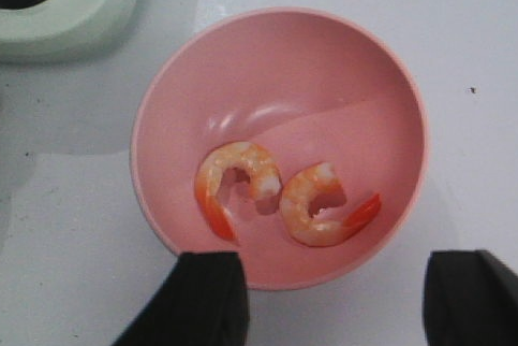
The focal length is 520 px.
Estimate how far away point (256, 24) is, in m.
0.256
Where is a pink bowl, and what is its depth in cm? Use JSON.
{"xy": [300, 83], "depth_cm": 28.4}
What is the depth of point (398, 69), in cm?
24.1
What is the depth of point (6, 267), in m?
0.280
